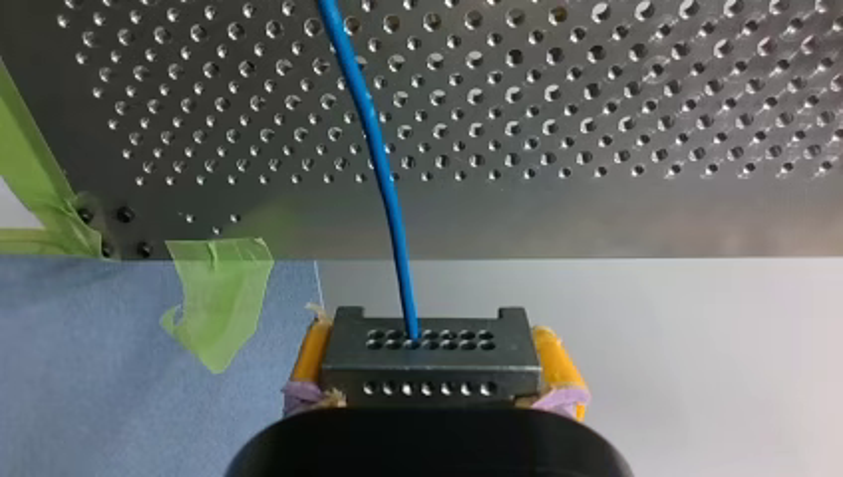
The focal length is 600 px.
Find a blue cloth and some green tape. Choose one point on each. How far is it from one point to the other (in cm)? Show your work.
Blue cloth: pixel (118, 410), depth ~ 56.0 cm
Green tape: pixel (223, 267), depth ~ 42.2 cm
Gap in the image plane ~ 19.8 cm
Depth gap = 56.0 - 42.2 = 13.8 cm
Total distance = sqrt(gap in the image plane**2 + depth gap**2) = sqrt(19.8**2 + 13.8**2) = 24.1 cm
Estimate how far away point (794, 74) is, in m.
0.298
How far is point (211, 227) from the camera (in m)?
0.398
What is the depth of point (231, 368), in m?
0.543
